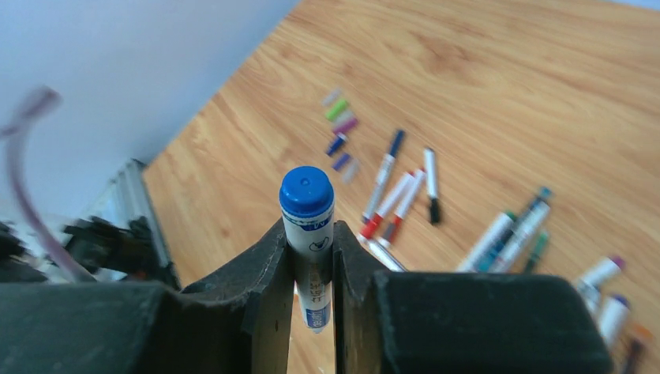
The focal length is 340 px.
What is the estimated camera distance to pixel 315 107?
1.942 ft

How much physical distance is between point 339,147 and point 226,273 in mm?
446

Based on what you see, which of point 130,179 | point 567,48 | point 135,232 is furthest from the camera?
point 130,179

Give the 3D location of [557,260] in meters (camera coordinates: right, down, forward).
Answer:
(0.224, 0.072, 0.332)

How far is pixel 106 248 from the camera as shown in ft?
1.827

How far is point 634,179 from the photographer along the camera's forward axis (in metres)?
0.329

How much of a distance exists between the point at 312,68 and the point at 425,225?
38.8 cm

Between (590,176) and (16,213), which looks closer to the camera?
(590,176)

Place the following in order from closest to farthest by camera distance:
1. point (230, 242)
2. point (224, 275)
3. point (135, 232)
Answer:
point (224, 275), point (230, 242), point (135, 232)

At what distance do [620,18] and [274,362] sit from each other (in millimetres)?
533

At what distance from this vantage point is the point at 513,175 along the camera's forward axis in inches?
15.17

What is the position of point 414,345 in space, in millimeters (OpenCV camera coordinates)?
(8, 15, 33)

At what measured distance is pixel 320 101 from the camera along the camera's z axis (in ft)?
1.947

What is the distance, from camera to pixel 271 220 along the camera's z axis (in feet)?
1.755

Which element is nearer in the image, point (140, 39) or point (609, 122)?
point (609, 122)

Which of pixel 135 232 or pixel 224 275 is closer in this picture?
pixel 224 275

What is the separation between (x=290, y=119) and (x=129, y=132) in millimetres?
443

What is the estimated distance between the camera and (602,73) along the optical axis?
0.384 m

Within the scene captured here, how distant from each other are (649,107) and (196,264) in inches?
25.10

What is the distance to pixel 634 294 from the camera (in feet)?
0.969

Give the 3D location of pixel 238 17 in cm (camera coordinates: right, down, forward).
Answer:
(-21.0, -39.2, 77.2)

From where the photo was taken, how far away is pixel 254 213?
55.8 centimetres

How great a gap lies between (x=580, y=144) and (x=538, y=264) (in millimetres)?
141
